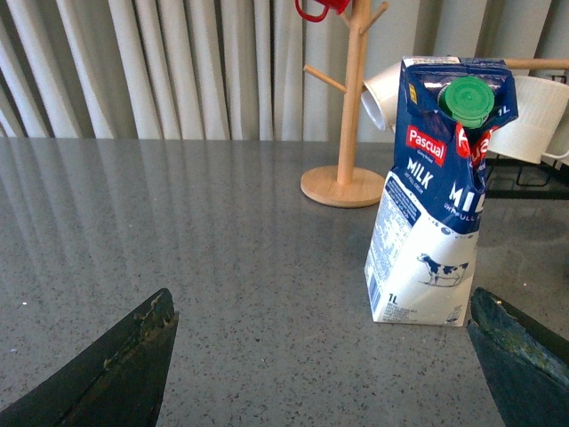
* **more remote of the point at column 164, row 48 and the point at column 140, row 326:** point at column 164, row 48
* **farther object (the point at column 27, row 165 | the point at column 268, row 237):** point at column 27, row 165
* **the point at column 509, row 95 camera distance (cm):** 21.5
